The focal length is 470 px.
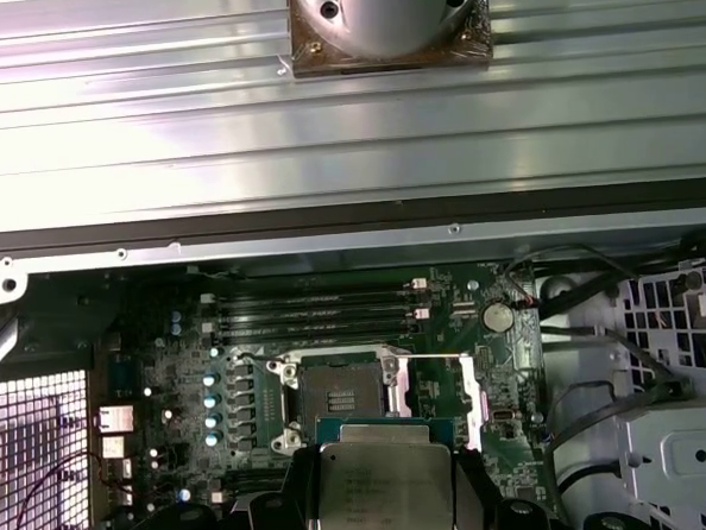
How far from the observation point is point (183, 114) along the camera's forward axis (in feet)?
1.25

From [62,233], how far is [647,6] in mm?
452

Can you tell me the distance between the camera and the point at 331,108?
38.1cm

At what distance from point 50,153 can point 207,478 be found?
289 mm

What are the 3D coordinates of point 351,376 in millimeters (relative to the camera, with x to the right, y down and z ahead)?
(-1, 78, 327)

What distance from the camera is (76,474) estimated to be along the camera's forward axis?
0.937 ft

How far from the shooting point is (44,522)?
0.26 m

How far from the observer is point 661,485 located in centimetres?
24.1

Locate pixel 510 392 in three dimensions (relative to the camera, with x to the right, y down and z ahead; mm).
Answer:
(110, 89, 327)

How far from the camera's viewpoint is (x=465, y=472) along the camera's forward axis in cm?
13.3

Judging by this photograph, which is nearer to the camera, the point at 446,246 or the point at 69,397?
the point at 446,246

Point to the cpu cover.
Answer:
(465, 404)

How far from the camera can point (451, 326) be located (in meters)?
0.33

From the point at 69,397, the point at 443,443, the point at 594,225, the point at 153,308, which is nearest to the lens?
the point at 443,443

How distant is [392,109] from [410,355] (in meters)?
0.19

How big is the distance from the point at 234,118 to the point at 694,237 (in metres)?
0.33

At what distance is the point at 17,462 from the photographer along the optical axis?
0.778 ft

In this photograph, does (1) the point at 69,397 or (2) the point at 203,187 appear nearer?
(1) the point at 69,397
